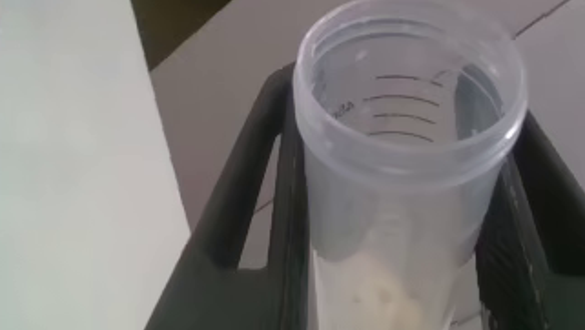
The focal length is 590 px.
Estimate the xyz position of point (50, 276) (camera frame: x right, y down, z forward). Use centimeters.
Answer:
(-12.7, 5.8, 32.9)

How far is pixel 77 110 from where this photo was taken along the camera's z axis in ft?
1.333

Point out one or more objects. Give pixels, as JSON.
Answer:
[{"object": "white tube", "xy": [400, 172]}]

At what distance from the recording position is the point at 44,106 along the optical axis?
387 millimetres

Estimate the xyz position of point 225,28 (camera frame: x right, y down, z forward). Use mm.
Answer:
(-145, -298, 1281)

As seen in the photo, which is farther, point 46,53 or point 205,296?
point 46,53

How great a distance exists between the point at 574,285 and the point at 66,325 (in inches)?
11.67

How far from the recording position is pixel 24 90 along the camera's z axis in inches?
14.97

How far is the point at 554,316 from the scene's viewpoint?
7.2 cm

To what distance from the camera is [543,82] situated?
0.995 metres

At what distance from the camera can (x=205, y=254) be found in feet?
0.273

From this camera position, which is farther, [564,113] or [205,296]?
[564,113]

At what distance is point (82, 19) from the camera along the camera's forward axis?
461 mm

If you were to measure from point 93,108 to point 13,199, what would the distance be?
102 millimetres

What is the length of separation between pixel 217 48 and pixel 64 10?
2.794ft

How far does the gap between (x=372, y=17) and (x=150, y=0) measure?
2159mm

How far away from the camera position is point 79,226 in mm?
360

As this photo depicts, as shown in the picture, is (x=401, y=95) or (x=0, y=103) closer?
(x=401, y=95)
